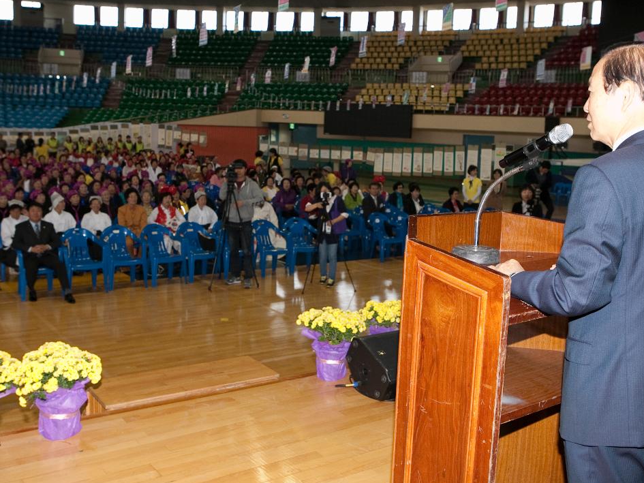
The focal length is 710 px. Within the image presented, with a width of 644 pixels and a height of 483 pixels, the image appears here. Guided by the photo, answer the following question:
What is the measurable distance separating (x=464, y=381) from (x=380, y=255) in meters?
9.03

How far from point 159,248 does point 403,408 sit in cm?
712

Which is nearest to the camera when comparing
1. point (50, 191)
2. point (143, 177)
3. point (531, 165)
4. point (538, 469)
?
point (531, 165)

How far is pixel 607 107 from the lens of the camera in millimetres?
1829

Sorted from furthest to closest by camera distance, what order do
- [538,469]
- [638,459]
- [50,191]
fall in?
[50,191] → [538,469] → [638,459]

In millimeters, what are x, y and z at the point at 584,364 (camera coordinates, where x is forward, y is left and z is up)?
(1799, -660, -309)

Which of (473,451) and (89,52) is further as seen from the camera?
(89,52)

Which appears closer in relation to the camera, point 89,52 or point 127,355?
point 127,355

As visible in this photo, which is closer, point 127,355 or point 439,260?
point 439,260

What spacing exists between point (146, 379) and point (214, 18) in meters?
33.5

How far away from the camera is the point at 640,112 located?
1.79 metres

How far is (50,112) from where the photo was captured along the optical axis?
28.9 m

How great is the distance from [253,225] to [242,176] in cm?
104

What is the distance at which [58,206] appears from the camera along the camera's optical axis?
8726 mm

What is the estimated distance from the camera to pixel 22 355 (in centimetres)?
606

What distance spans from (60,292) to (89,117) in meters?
22.3

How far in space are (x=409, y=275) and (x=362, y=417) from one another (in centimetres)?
223

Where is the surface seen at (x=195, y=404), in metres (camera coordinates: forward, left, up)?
(4.35, 0.76, -0.99)

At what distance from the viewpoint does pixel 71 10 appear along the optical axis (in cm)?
3474

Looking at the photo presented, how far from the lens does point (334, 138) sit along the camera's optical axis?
89.4 feet

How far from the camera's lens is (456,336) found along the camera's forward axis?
6.58 ft

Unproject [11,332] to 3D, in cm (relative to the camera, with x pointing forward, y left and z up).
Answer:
(667, 288, -84)

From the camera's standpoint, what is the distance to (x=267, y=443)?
381 centimetres
